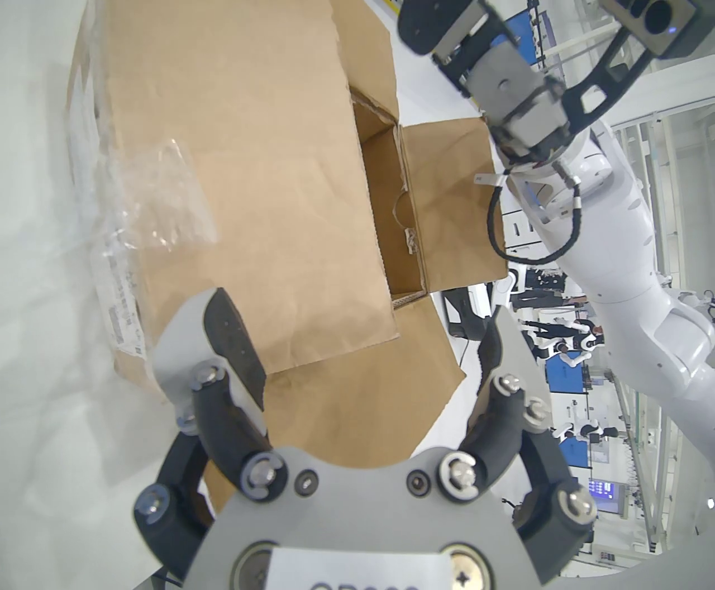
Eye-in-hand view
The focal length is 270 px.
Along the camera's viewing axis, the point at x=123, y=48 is 11.5 centimeters out.
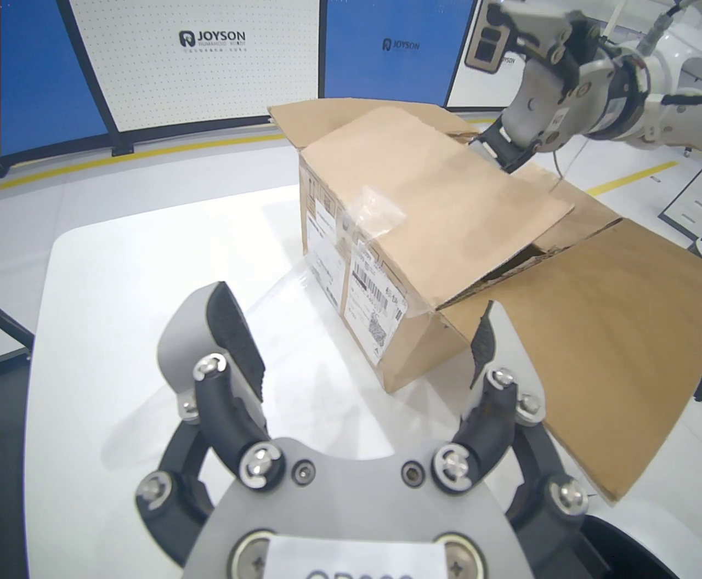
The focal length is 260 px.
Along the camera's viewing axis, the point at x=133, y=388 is 25.9 centimeters out.
